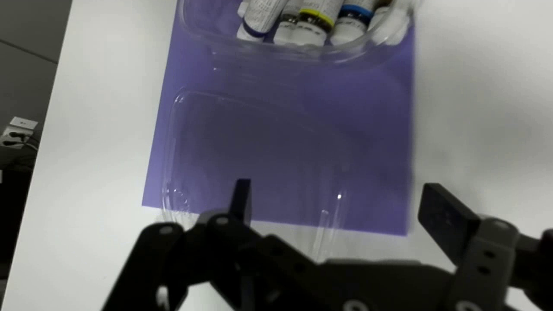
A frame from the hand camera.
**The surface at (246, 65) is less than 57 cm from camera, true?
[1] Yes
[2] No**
1

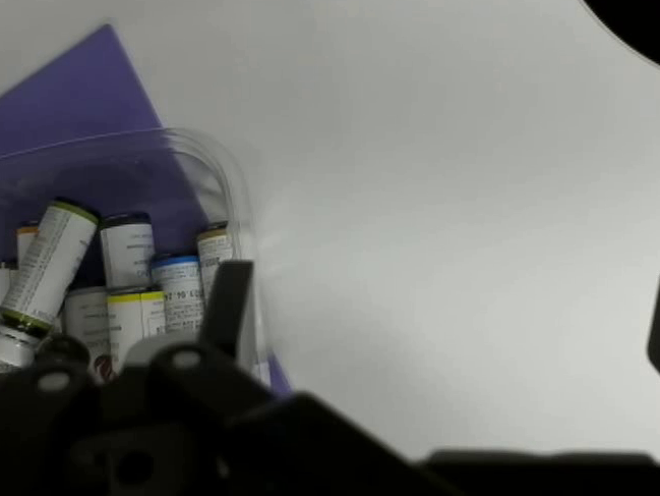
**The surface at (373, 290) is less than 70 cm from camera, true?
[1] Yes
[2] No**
1

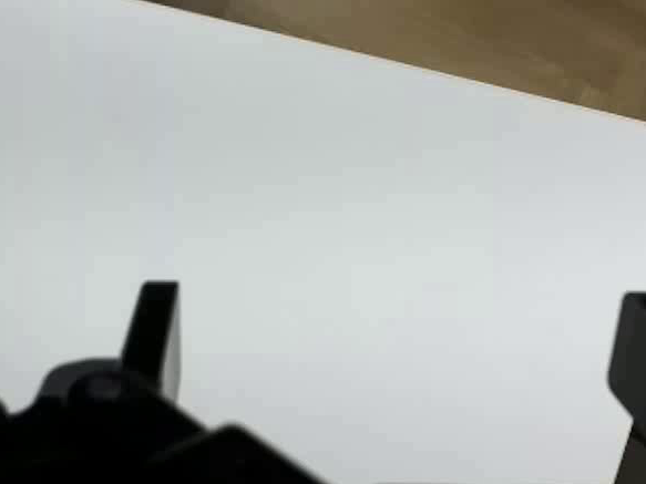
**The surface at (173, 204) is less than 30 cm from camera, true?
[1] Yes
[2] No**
2

